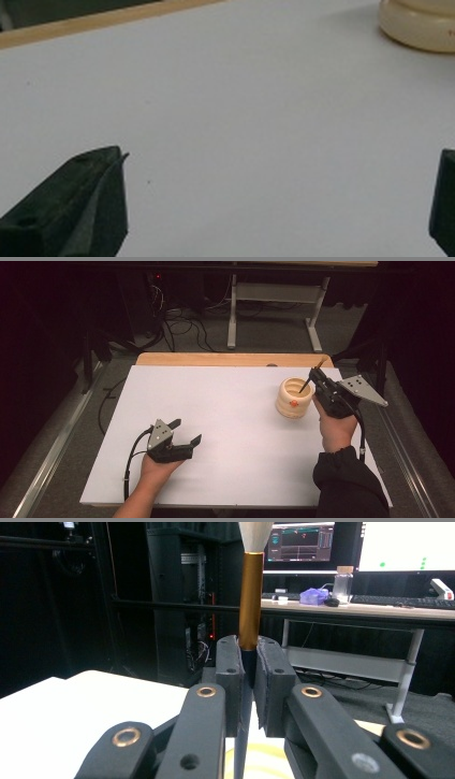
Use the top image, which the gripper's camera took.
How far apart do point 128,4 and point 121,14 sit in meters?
1.337

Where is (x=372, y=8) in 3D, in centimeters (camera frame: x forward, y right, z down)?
(44.0, 15.8, -13.1)

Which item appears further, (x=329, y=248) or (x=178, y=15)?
(x=178, y=15)

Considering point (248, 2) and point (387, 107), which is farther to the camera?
point (248, 2)

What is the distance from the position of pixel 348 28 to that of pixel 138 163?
0.265m

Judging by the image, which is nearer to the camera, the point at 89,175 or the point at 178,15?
the point at 89,175

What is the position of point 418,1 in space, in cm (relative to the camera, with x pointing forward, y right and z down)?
(32.7, 15.6, -10.4)

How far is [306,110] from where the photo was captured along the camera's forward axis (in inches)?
10.63

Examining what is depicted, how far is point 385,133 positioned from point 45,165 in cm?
20.1

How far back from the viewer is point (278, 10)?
1.421 ft

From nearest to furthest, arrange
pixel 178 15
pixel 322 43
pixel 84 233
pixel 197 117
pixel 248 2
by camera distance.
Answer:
pixel 84 233 → pixel 197 117 → pixel 322 43 → pixel 178 15 → pixel 248 2

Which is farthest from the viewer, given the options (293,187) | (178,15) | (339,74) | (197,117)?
(178,15)

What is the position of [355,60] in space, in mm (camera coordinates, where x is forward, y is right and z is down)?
(333, 107, -56)

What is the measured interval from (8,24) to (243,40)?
4.582 ft

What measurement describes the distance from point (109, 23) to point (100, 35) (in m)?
0.087

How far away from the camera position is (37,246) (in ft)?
0.212

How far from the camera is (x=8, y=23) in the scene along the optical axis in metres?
1.476

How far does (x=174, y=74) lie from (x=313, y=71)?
4.24 inches

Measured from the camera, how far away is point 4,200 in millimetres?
198

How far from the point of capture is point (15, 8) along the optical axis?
4.906 ft

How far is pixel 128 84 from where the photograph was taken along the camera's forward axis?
29.7 centimetres

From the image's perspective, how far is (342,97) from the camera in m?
0.284

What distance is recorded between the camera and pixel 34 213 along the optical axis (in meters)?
0.068
